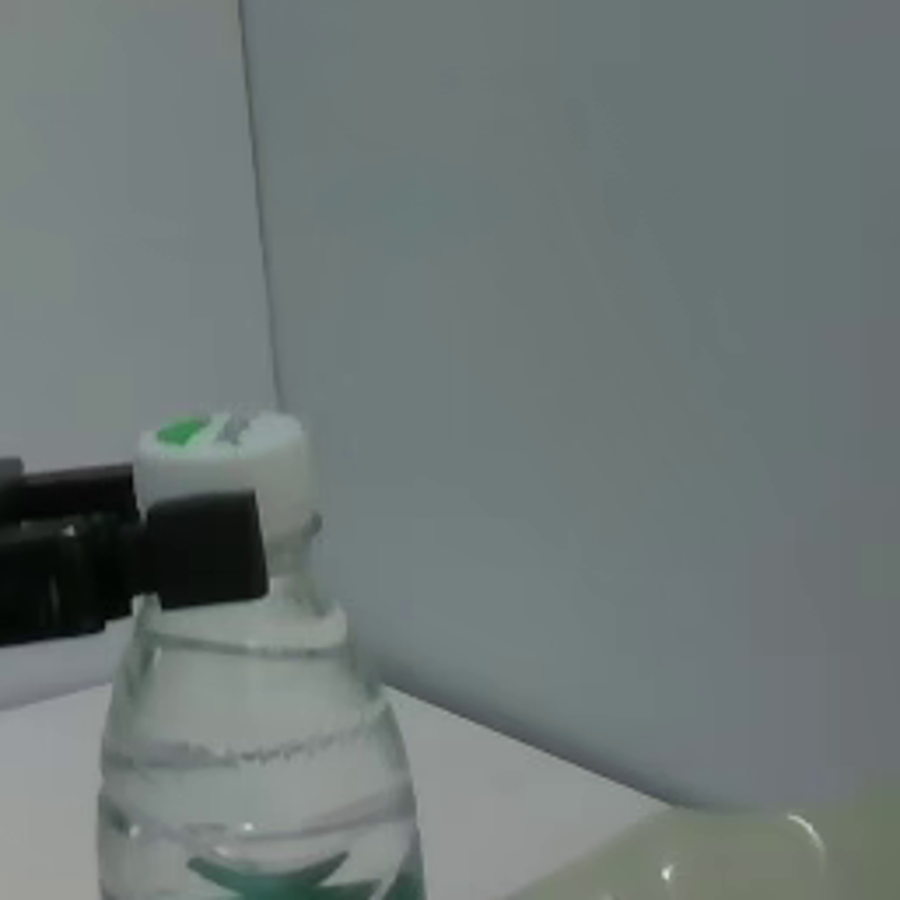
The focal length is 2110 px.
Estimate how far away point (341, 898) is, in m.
0.364
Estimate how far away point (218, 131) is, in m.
0.892
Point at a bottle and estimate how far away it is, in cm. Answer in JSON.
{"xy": [257, 814], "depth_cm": 36.3}
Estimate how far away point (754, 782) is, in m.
0.666
